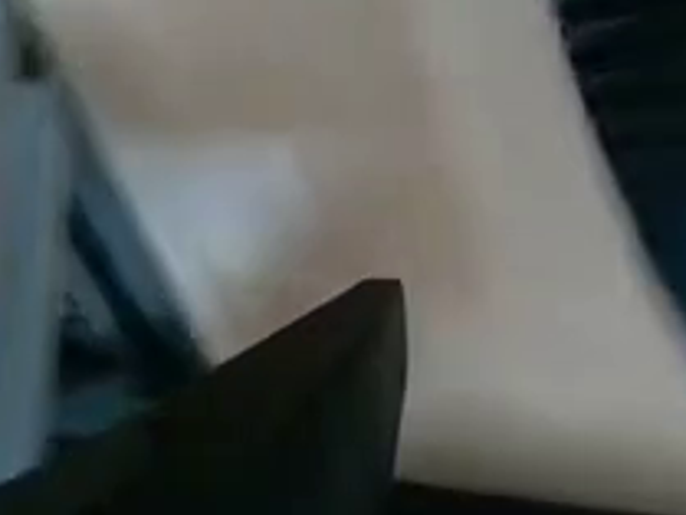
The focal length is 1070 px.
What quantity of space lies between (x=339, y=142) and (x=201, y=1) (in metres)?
0.024

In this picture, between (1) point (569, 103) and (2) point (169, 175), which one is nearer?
(1) point (569, 103)

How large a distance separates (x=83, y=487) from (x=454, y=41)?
0.223 feet

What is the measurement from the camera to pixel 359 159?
5.54 inches

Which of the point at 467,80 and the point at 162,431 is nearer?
the point at 162,431

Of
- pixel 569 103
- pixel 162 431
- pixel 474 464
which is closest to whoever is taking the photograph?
pixel 162 431

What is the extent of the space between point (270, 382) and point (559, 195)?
59 millimetres

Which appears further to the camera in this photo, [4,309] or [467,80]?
[4,309]

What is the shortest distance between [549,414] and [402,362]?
0.066 meters

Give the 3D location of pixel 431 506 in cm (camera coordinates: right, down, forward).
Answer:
(1.7, 4.4, 19.8)

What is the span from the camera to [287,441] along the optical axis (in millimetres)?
79

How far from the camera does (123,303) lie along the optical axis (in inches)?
7.29

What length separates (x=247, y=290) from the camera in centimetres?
17.3

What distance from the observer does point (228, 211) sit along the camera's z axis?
159mm

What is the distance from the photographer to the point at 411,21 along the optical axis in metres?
0.121

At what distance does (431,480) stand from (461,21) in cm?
10.3

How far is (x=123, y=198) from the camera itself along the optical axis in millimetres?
165

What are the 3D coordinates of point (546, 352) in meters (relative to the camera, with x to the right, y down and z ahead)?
(0.030, 0.014, 0.157)

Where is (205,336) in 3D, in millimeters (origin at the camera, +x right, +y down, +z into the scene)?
(-21, 12, 187)

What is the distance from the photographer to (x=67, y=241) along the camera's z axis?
0.578ft

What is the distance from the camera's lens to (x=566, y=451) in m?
0.175

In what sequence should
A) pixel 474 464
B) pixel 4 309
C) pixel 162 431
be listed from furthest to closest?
1. pixel 474 464
2. pixel 4 309
3. pixel 162 431

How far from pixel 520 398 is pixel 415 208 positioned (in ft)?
0.136
